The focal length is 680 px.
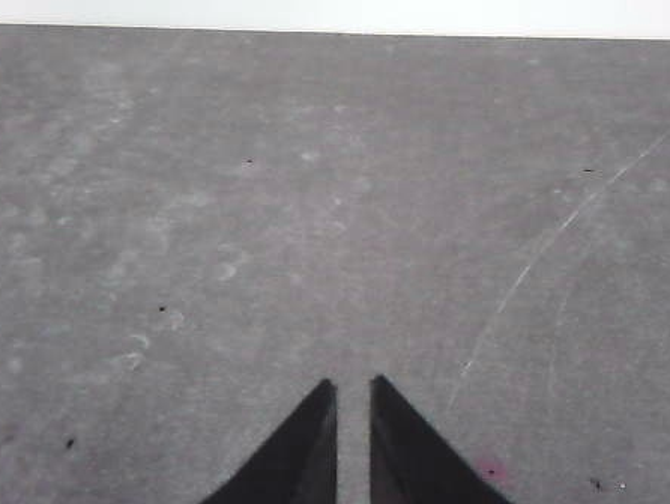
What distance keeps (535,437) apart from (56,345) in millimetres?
209

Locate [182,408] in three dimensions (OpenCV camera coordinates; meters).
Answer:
(-0.061, 0.063, 0.277)

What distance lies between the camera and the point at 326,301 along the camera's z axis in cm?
33.2

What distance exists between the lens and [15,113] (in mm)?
518

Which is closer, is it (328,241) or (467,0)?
(328,241)

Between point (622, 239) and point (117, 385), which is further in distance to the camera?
point (622, 239)

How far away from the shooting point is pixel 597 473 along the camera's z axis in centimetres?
25.1

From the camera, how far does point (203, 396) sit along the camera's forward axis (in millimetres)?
282

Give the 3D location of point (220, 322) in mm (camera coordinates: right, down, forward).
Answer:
(-54, 33, 320)

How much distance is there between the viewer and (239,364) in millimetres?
297

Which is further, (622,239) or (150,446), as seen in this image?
(622,239)

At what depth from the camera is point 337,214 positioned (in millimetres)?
399

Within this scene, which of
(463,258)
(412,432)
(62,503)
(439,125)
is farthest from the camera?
(439,125)

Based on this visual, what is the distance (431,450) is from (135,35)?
0.665 metres

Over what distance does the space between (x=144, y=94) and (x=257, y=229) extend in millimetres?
230

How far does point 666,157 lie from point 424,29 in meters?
0.298

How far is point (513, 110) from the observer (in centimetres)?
52.9

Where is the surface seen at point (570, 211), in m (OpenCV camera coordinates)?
(0.141, -0.024, 0.403)

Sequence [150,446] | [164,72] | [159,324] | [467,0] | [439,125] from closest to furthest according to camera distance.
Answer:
[150,446]
[159,324]
[439,125]
[164,72]
[467,0]

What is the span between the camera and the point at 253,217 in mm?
397

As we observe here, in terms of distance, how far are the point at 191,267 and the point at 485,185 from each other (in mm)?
193

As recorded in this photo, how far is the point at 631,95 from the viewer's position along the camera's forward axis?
21.81 inches

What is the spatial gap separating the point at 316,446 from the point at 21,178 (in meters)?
0.398
